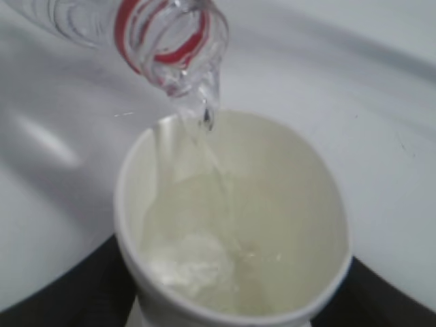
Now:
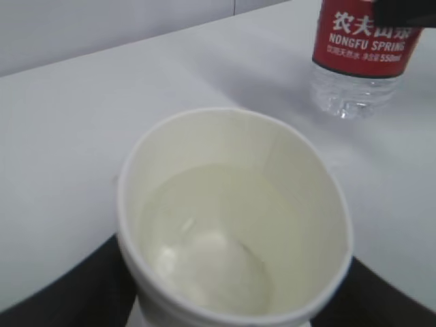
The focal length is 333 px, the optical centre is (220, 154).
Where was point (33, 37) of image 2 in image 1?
out of view
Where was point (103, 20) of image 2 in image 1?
out of view
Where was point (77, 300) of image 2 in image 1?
on the gripper
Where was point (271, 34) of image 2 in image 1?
out of view
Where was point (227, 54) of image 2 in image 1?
out of view
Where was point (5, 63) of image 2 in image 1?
out of view
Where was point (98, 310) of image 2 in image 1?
on the gripper
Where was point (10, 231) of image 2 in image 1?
out of view
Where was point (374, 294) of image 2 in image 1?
on the gripper
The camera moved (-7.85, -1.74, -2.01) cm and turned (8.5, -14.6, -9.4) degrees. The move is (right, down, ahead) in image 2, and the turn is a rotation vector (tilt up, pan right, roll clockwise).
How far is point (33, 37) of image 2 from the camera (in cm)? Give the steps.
Match in image 1: out of view, so can't triangulate
Depth ≈ 34.6 cm
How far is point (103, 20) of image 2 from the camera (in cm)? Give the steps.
Match in image 1: out of view, so can't triangulate
Depth ≈ 39.2 cm
